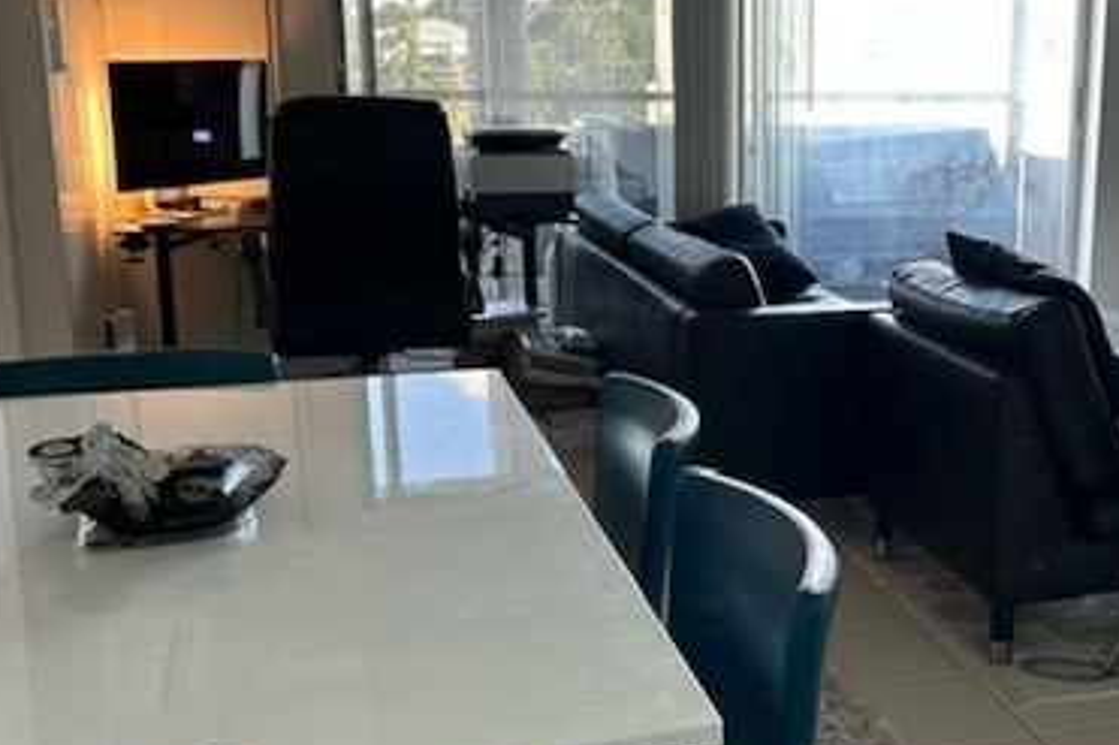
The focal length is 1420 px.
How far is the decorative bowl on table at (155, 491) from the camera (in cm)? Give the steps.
Endpoints: (28, 461), (283, 472)
Real size ≈ 26.9 cm
Size in the image = sqrt((283 - 28)^2 + (472 - 461)^2) = 255 px
Depth = focal length * real size / size in the image = 1420 * 26.9 / 255 = 149.8 cm
